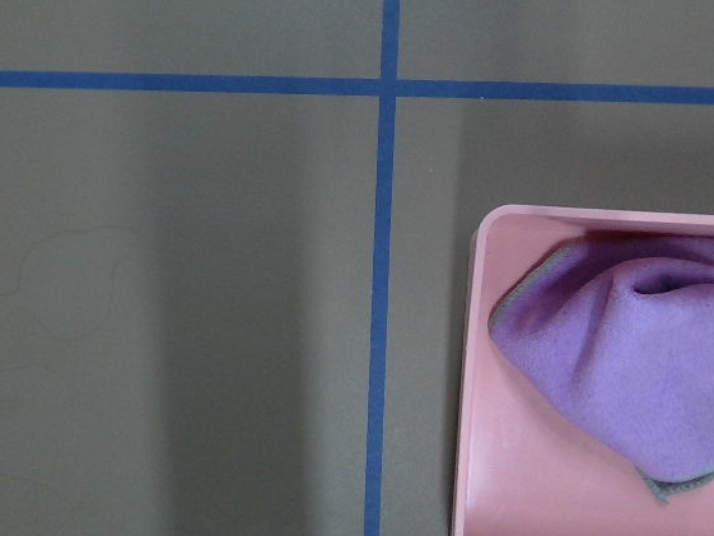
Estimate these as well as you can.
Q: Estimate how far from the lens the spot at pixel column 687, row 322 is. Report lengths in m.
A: 0.287 m
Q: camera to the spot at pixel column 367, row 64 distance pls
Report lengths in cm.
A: 35.3 cm
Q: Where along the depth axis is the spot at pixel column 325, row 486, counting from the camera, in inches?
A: 14.8 in
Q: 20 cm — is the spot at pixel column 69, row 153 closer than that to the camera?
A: Nope
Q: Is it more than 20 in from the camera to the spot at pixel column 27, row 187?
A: Nope
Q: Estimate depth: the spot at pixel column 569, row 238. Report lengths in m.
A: 0.347 m
